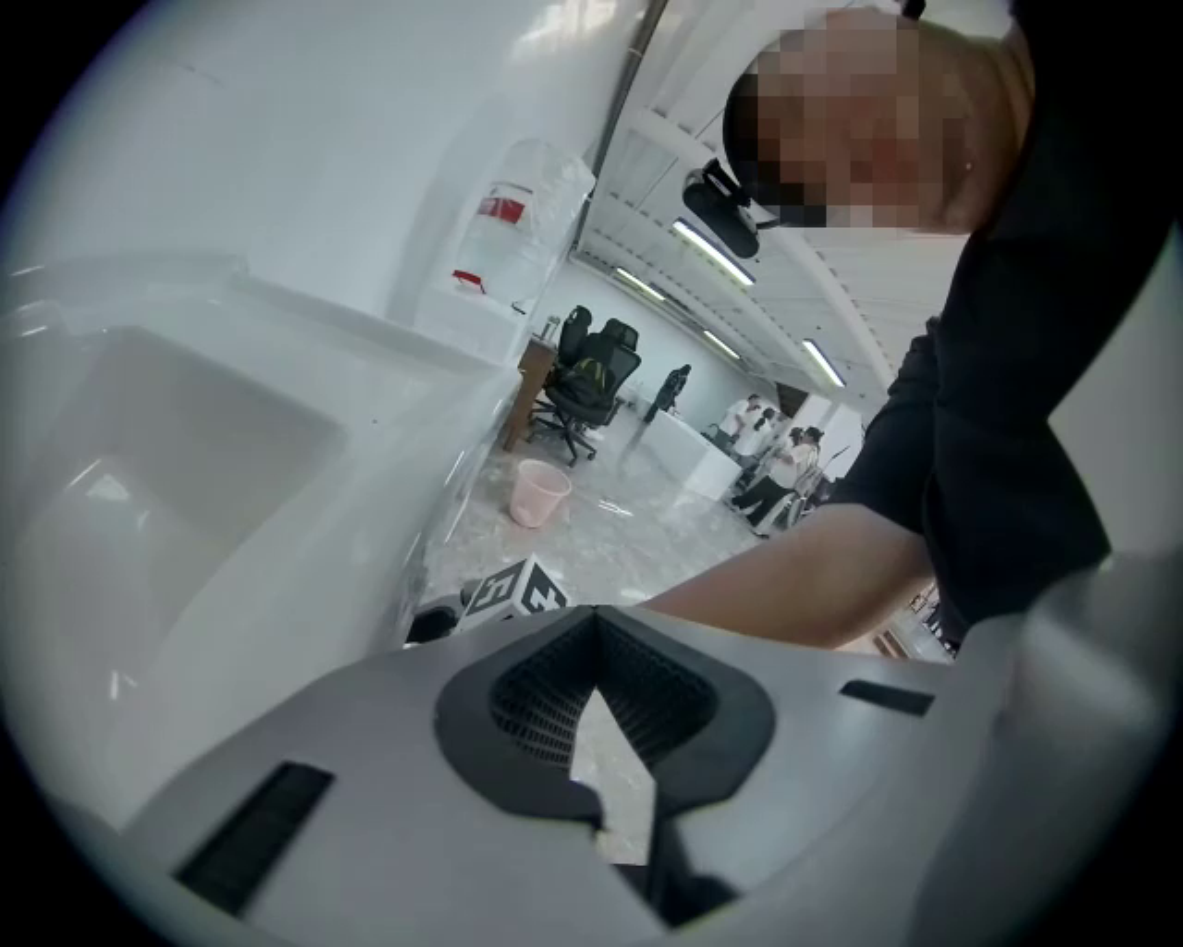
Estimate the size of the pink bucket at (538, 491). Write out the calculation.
Real size ≈ 32.7 cm
Edge pixels: (534, 527), (545, 463)
Size in pixels = √((545 − 534)² + (527 − 463)²) = 65 px
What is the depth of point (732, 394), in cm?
560.4
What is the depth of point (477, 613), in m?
0.20
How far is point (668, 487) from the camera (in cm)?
315.0
